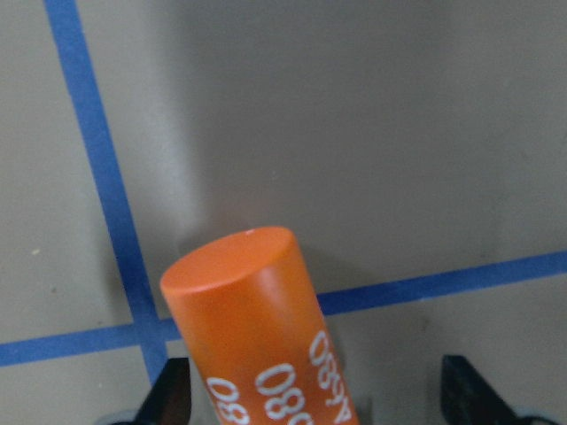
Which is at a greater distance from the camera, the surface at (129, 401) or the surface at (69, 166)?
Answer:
Between the surface at (129, 401) and the surface at (69, 166), the greater distance from the camera belongs to the surface at (129, 401).
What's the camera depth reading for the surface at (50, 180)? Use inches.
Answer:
The z-distance from the camera to the surface at (50, 180) is 5.8 inches.
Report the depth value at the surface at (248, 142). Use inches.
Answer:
The camera sees the surface at (248, 142) at a depth of 5.8 inches.
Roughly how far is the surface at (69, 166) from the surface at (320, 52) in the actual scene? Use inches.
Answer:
Straight-line distance, the surface at (69, 166) to the surface at (320, 52): 3.8 inches.
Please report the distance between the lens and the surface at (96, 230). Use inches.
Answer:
In this image, the depth of the surface at (96, 230) is roughly 6.0 inches.
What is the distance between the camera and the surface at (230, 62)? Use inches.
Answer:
The surface at (230, 62) appears at a camera distance of 5.6 inches.
